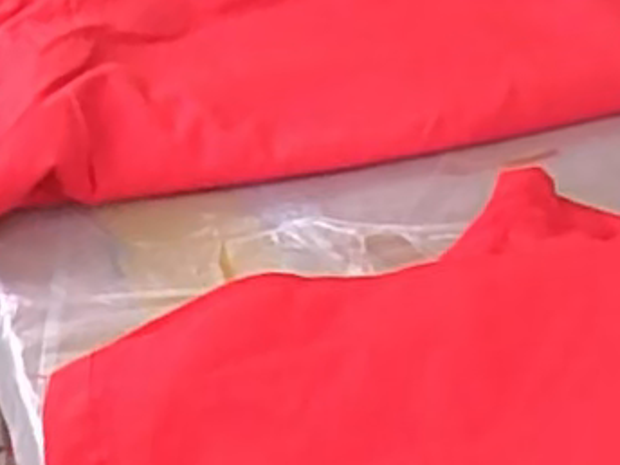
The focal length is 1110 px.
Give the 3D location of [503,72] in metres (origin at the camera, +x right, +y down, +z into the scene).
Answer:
(0.100, -0.083, 0.573)

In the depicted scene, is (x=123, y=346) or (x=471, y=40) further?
(x=471, y=40)

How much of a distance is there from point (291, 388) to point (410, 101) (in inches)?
8.31

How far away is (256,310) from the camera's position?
398 millimetres

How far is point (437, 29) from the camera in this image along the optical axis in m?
0.624

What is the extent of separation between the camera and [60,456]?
0.361 m

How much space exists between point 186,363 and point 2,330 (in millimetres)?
98

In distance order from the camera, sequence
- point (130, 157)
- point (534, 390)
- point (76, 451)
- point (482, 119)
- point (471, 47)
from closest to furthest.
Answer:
point (76, 451) → point (534, 390) → point (130, 157) → point (482, 119) → point (471, 47)

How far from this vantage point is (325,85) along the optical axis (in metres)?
0.569

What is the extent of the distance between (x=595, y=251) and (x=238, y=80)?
0.215m

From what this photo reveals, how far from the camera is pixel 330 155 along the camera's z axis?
524mm

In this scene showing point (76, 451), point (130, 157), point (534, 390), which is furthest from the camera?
point (130, 157)

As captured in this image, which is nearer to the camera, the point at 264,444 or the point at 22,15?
the point at 264,444

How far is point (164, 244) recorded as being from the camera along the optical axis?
0.483 metres

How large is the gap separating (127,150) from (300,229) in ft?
0.281

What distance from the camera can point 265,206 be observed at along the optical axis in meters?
0.502

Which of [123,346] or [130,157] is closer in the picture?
[123,346]

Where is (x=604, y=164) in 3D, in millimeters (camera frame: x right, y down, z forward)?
(141, -33, 535)

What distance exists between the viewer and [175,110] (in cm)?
52.9

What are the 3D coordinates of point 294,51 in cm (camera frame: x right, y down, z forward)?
(-0.8, -9.9, 60.0)

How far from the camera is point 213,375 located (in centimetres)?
37.8

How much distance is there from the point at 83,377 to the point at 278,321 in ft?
0.233

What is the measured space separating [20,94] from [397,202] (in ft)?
0.585
